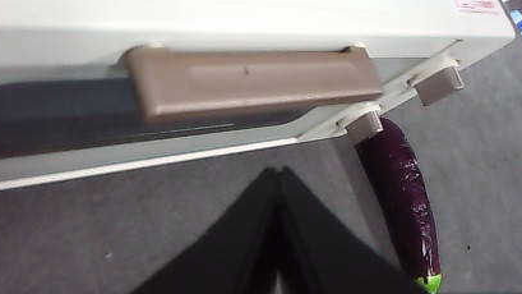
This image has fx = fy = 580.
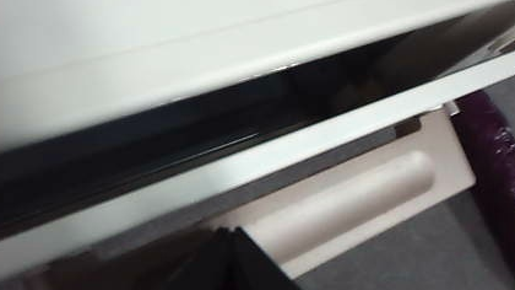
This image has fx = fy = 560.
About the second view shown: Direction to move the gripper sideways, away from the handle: left.
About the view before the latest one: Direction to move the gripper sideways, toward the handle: left.
